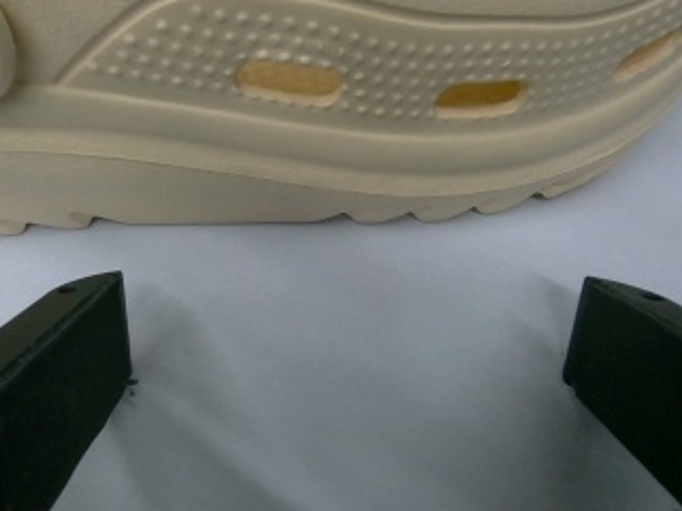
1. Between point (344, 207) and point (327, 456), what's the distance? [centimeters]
Roughly 5.8 cm
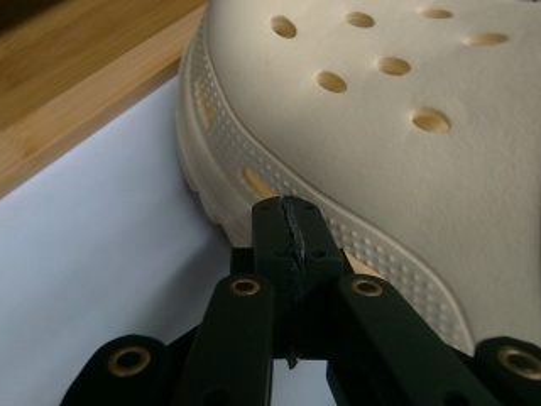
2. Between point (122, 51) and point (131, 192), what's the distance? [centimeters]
Roughly 7.7 cm
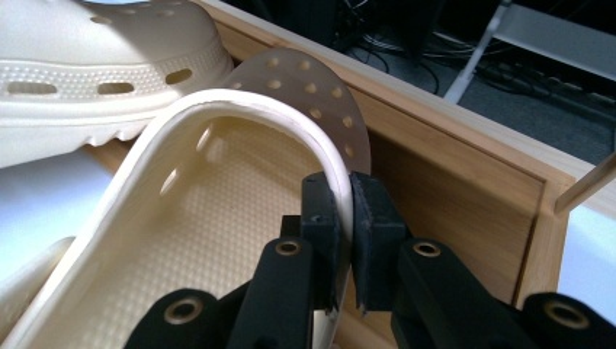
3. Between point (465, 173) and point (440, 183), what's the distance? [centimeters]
Roughly 2.5 cm
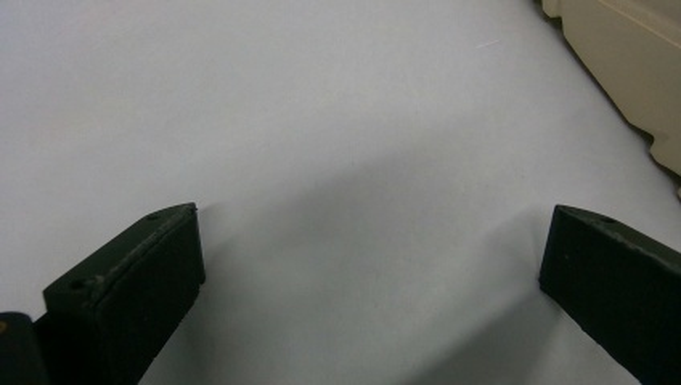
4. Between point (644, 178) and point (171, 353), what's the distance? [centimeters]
Roughly 14.8 cm
